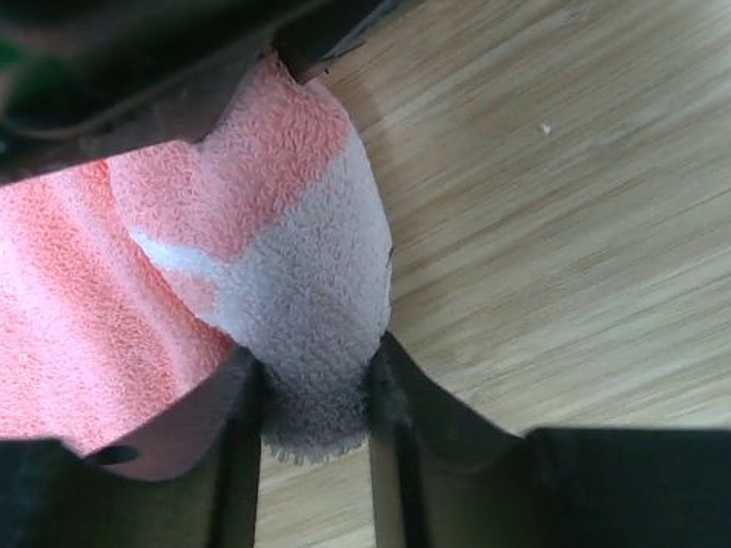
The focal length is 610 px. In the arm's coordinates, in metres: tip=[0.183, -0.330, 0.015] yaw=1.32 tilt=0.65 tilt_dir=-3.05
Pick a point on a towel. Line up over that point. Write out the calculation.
Towel: pixel (56, 306)
Where the gripper would land: (322, 345)
Gap right in the image ~ -0.068 m
Gap up in the image ~ 0.007 m
Image right, in the arm's axes = (cos(yaw), sin(yaw)) = (cos(1.32), sin(1.32)) = (0.248, 0.969)
Image up, in the arm's axes = (-sin(yaw), cos(yaw)) = (-0.969, 0.248)
Move = gap right * image right + gap up * image up = -0.068 * (0.248, 0.969) + 0.007 * (-0.969, 0.248) = (-0.024, -0.064) m
Goal = tip + move = (0.183, -0.330) + (-0.024, -0.064) = (0.159, -0.394) m
Distance to move = sqrt((-0.024)**2 + (-0.064)**2) = 0.068 m
Already lined up (within 0.02 m)? 0.068 >= 0.02, so no
